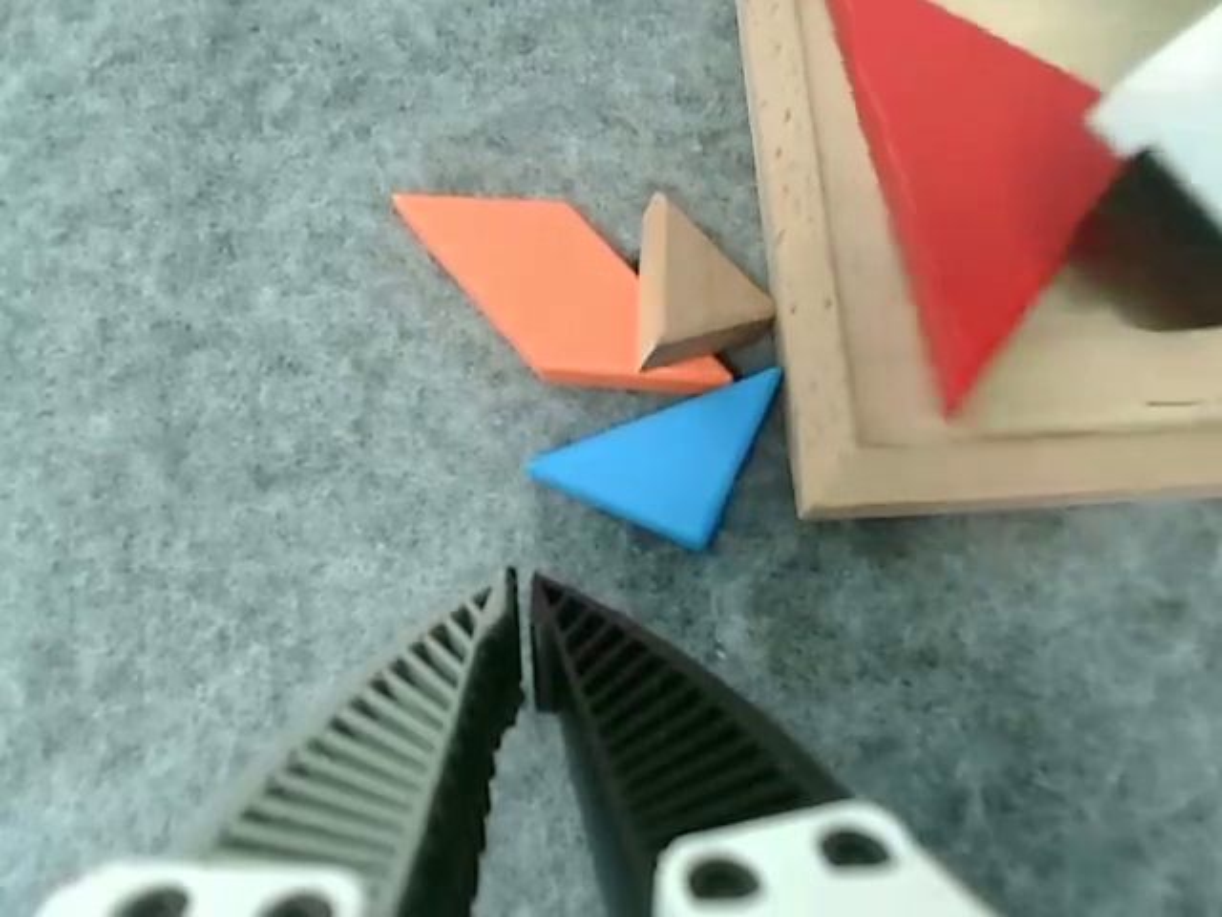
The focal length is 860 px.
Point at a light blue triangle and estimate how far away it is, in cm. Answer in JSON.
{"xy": [669, 461], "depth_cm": 14.9}
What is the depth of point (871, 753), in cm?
14.2
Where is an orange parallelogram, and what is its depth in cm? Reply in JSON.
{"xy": [526, 277], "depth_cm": 15.9}
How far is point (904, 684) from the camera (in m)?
0.144
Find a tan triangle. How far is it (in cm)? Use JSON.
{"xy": [688, 295], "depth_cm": 15.0}
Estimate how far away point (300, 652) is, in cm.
15.4
